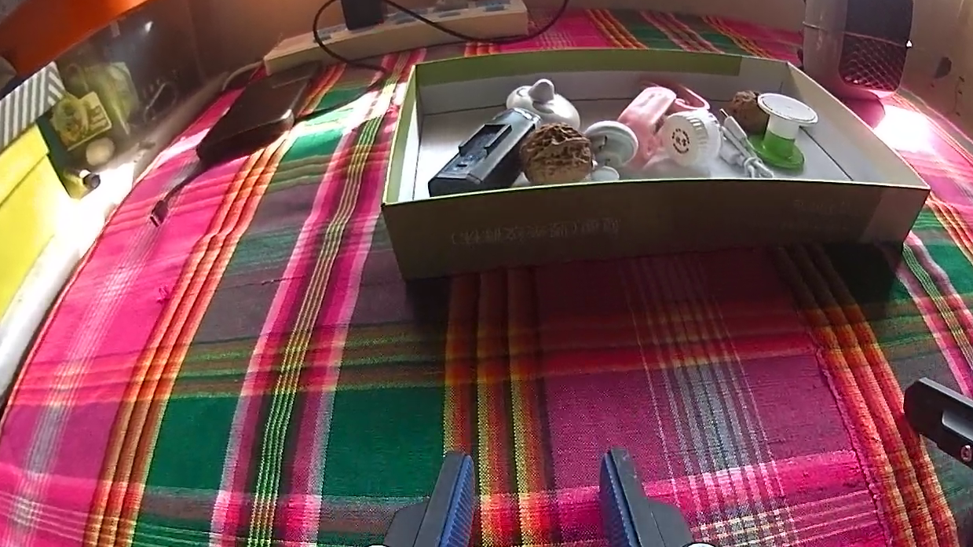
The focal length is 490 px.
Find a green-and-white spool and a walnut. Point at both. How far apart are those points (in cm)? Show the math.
Green-and-white spool: at (783, 126), depth ≈ 21.0 cm
Walnut: at (553, 154), depth ≈ 19.0 cm
Offset across the image ≈ 12.6 cm
Depth offset = 21.0 − 19.0 = 2.0 cm
Distance = √(offset across the image² + depth offset²) = √(12.6² + 2.0²) = 12.8 cm
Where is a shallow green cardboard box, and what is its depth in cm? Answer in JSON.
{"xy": [645, 220], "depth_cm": 16.6}
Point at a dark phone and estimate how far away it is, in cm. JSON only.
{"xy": [253, 118], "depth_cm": 27.0}
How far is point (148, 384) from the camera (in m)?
0.150
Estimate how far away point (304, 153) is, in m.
0.251
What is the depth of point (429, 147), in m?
0.236
